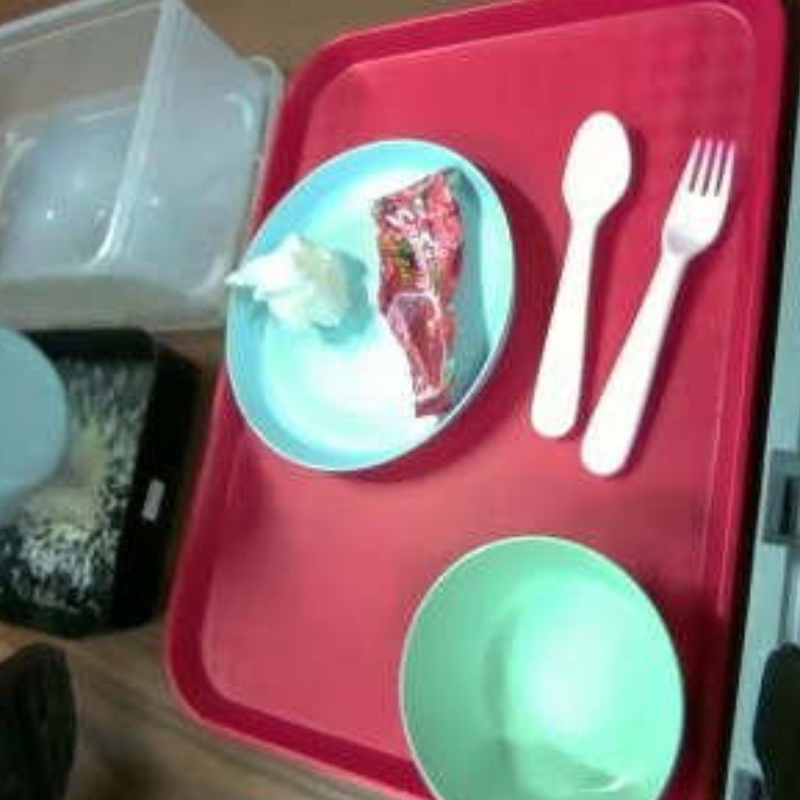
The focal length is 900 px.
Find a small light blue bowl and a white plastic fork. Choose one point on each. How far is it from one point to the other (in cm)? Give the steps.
Small light blue bowl: at (322, 380), depth ≈ 49.9 cm
White plastic fork: at (704, 195), depth ≈ 40.6 cm
Difference across the image ≈ 20.1 cm
Depth difference = 49.9 - 40.6 = 9.3 cm
Distance = √(difference across the image² + depth difference²) = √(20.1² + 9.3²) = 22.1 cm
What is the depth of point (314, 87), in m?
0.562
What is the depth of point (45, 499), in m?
0.563
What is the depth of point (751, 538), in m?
0.368
